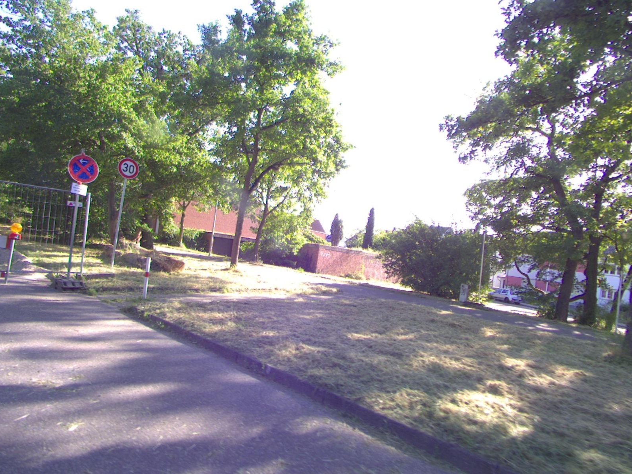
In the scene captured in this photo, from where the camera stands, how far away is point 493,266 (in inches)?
926

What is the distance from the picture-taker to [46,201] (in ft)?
65.1

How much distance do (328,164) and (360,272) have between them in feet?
58.3

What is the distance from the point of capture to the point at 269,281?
576 inches

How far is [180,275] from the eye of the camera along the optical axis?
1269 centimetres

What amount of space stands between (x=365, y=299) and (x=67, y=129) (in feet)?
40.1

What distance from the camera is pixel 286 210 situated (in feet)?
96.0

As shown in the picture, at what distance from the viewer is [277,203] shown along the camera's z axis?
29097 millimetres

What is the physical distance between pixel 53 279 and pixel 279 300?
18.6 ft

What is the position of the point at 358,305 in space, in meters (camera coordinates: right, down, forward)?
(1.25, 1.92, 11.21)

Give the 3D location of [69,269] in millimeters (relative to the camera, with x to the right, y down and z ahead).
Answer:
(-6762, 871, 10860)

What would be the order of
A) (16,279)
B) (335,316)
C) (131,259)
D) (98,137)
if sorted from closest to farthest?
(335,316)
(16,279)
(131,259)
(98,137)

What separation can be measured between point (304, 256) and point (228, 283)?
57.0ft

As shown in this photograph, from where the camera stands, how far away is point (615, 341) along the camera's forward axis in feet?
24.7

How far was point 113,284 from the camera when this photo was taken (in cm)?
918

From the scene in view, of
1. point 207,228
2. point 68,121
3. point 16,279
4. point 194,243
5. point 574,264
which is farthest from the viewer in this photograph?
point 207,228

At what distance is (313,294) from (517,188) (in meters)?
13.1

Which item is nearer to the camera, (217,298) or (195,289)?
(217,298)

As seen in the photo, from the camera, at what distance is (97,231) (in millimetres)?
19534

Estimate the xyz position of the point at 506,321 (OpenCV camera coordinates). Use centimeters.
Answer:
(631, 269, 1267)

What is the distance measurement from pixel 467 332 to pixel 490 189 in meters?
12.1

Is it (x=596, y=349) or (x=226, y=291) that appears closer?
(x=596, y=349)

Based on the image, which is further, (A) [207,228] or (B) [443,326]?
(A) [207,228]
